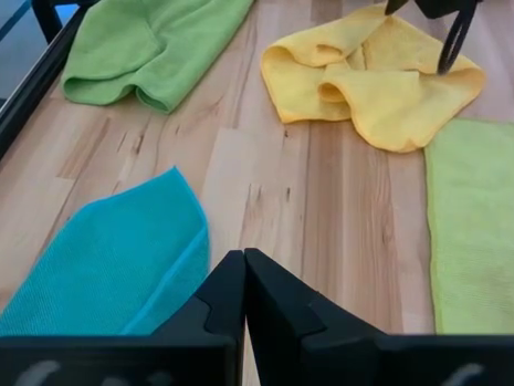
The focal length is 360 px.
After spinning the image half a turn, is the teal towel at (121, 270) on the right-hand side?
Yes.
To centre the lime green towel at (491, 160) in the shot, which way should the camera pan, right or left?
Right.
